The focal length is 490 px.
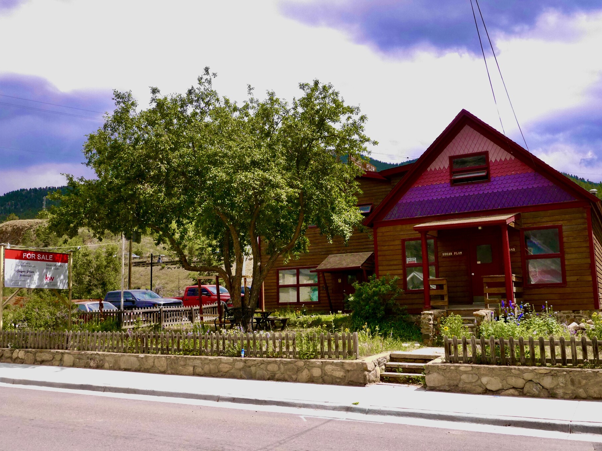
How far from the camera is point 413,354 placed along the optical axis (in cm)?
1170

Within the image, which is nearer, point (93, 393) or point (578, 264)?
point (93, 393)

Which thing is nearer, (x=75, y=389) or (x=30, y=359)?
(x=75, y=389)

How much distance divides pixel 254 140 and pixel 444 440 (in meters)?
12.2

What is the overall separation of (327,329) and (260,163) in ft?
20.8

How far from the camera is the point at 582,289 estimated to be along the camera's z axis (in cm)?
1572

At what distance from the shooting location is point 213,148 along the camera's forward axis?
52.5 feet

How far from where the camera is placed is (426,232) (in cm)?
1716

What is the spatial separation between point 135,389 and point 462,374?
6838 millimetres

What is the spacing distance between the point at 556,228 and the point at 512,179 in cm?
228

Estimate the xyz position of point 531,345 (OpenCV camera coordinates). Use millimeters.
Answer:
(4314, 2238, 9143)

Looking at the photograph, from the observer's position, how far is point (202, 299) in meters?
29.7

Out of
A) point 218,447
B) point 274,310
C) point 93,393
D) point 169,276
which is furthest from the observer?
point 169,276

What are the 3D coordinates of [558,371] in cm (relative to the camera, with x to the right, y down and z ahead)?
(459, 260, 870)

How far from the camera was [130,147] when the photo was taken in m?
17.3

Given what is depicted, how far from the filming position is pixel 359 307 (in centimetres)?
1771

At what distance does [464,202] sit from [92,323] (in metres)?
15.0

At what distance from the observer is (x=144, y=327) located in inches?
802

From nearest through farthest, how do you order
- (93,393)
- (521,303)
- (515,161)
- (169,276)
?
(93,393) < (521,303) < (515,161) < (169,276)

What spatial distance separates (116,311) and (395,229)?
12744mm

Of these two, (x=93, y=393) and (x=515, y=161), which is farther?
(x=515, y=161)

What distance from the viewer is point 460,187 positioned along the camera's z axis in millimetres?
18245

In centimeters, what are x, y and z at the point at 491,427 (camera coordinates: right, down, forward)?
(285, 302, 733)
